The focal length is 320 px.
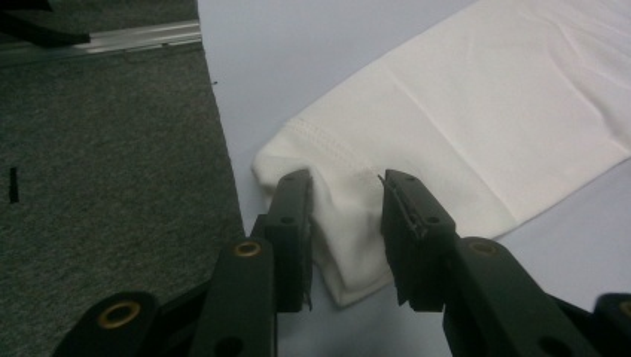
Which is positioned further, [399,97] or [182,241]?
[182,241]

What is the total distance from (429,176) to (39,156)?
3.340 ft

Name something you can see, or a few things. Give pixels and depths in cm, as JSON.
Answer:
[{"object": "white shirt", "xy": [478, 112], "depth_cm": 14.3}]

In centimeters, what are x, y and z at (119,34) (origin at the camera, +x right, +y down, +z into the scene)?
(-60.9, -44.6, 99.3)

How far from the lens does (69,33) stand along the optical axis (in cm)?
93.3

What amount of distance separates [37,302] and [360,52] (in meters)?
0.886

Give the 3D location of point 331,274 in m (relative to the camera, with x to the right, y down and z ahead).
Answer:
(0.005, 0.031, 0.106)

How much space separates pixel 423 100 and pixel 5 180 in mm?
1026

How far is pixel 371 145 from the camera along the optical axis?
5.09 inches

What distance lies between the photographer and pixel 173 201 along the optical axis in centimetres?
80.2

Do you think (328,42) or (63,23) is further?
(63,23)

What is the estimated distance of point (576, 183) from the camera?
132 mm

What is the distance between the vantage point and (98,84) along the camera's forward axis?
3.017ft

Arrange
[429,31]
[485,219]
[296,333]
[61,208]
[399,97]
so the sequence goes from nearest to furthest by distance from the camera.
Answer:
1. [296,333]
2. [485,219]
3. [399,97]
4. [429,31]
5. [61,208]

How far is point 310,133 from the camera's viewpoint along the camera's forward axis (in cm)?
12.9

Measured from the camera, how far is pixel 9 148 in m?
0.814

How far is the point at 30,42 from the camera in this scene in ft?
2.982
